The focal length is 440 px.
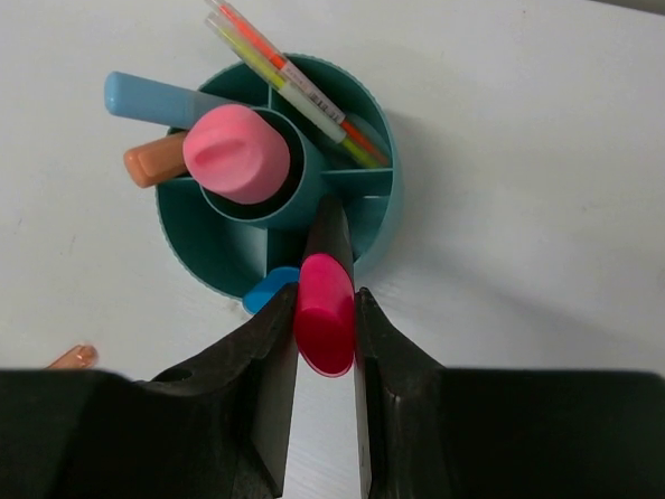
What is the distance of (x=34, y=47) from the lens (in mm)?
427

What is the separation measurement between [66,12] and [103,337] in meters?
0.312

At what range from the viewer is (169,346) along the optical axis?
36.7 cm

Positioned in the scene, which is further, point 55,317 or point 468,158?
point 55,317

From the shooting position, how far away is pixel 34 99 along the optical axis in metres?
0.422

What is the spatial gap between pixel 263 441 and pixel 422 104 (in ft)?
0.968

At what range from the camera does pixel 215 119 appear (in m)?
0.196

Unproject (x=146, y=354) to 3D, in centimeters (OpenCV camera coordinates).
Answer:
(-15.6, 8.7, 37.1)

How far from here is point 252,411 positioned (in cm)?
8.1

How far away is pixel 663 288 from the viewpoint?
0.284m

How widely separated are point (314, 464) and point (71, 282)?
0.264 metres

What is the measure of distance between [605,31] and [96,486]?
386mm

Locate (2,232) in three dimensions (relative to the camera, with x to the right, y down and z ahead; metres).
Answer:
(-0.311, -0.017, 0.418)

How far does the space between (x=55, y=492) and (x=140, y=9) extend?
466 mm

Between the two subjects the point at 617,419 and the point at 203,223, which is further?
the point at 203,223

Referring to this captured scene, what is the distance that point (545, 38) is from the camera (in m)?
0.313

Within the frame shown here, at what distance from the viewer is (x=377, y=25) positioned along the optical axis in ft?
1.132

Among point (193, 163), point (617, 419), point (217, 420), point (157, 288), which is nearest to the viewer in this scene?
point (617, 419)

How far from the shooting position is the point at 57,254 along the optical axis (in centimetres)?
40.1

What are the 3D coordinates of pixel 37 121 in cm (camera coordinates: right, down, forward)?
(-28.1, -12.2, 41.8)

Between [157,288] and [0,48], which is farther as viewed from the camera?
[0,48]

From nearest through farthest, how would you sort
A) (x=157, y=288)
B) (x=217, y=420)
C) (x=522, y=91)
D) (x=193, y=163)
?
1. (x=217, y=420)
2. (x=193, y=163)
3. (x=522, y=91)
4. (x=157, y=288)

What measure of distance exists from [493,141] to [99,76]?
0.356 m
